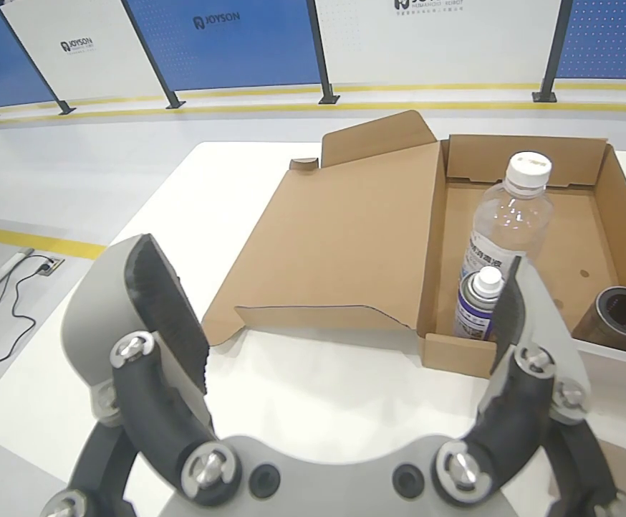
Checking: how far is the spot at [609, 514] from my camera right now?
6.0 centimetres
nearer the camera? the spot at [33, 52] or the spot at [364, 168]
The spot at [364, 168]
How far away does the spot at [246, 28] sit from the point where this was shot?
232.5 centimetres
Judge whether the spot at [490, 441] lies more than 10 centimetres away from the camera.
No
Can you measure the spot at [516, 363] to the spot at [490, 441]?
2.1 centimetres
